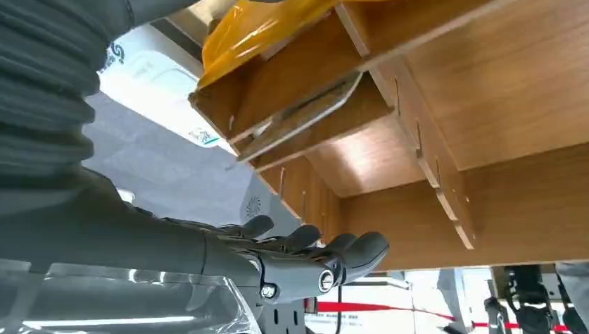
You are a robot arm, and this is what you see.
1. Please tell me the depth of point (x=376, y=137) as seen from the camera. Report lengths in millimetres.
202 millimetres.
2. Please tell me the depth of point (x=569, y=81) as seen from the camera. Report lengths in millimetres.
141 millimetres.
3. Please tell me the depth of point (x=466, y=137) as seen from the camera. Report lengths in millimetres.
178 millimetres.
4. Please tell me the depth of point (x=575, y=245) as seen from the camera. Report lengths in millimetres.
145 millimetres.
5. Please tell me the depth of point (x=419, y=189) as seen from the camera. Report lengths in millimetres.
213 millimetres.
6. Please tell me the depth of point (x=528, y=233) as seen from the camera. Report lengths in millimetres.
159 millimetres.
